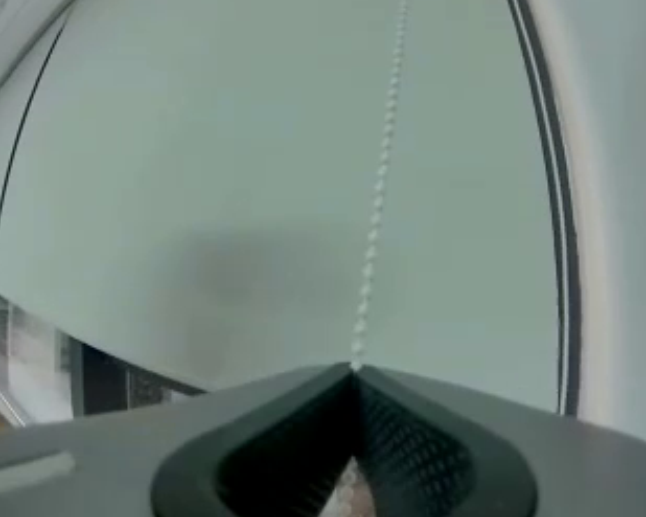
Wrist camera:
So how far is point [187, 407] from point [197, 130] (m)? Number only.
Answer:
0.499
Between point [197, 130] and point [249, 415], which is nearer the lens?
Answer:
point [249, 415]
Point [304, 394] and point [442, 461]: distance (m)? Number only.
Answer:
0.041
How far does the camera sit from point [442, 461] (m)? Number only.
Answer:
0.068
Distance of point [379, 396] from the lens (m)? Number only.
Answer:
0.091
